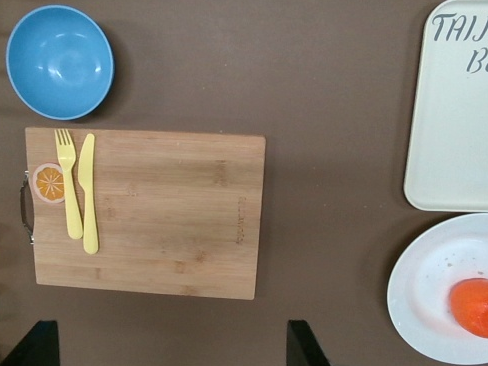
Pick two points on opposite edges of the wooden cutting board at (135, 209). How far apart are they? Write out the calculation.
Real span ~ 32.2 cm
Endpoints: (33, 203), (259, 218)
Span in the image = sqrt((259 - 33)**2 + (218 - 203)**2) = 226 px
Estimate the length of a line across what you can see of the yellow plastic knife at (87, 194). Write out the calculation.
Real span ~ 16.8 cm
Endpoints: (85, 137), (90, 253)
Span in the image = sqrt((90 - 85)**2 + (253 - 137)**2) = 116 px
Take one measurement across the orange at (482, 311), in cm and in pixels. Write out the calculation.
Real span ~ 7.6 cm
Endpoints: (482, 278), (482, 336)
Span in the image = 336 - 278 = 58 px
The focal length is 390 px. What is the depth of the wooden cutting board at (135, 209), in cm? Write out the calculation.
Distance = focal length * real span / span in the image = 390 * 32.2 / 226 = 55.6 cm
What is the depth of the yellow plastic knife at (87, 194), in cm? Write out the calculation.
Distance = focal length * real span / span in the image = 390 * 16.8 / 116 = 56.5 cm
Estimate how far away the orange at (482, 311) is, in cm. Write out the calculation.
Distance = focal length * real span / span in the image = 390 * 7.6 / 58 = 51.1 cm
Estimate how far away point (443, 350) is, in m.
0.553
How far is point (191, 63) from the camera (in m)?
0.509
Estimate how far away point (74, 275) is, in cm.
57.9
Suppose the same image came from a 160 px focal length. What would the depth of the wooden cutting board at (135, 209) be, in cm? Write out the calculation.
Distance = focal length * real span / span in the image = 160 * 32.2 / 226 = 22.8 cm
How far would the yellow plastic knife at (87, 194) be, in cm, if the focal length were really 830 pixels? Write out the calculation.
Distance = focal length * real span / span in the image = 830 * 16.8 / 116 = 120.2 cm
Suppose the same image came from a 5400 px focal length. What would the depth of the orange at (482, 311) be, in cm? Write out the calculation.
Distance = focal length * real span / span in the image = 5400 * 7.6 / 58 = 707.6 cm
